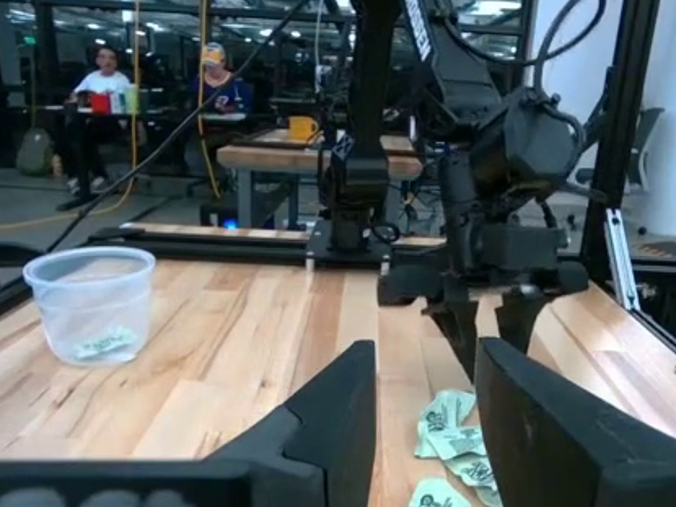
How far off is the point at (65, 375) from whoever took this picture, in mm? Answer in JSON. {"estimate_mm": 469}
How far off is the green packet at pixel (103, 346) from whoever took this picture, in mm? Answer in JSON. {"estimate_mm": 484}
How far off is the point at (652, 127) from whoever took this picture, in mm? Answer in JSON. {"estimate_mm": 3603}
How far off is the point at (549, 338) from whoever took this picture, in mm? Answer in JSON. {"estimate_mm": 572}
